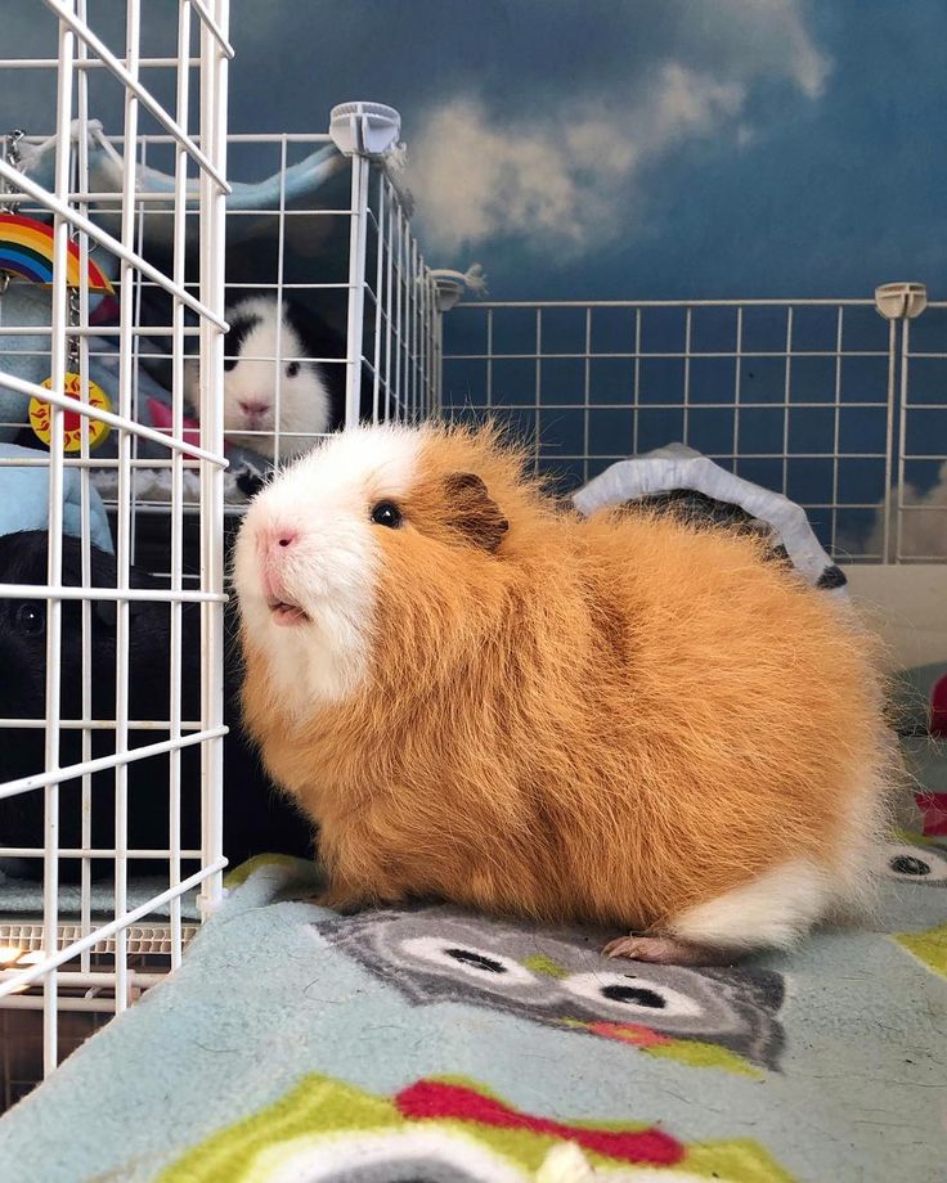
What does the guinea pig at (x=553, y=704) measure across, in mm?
Approx. 137 mm
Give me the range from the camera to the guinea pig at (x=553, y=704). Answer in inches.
Approx. 17.6 in
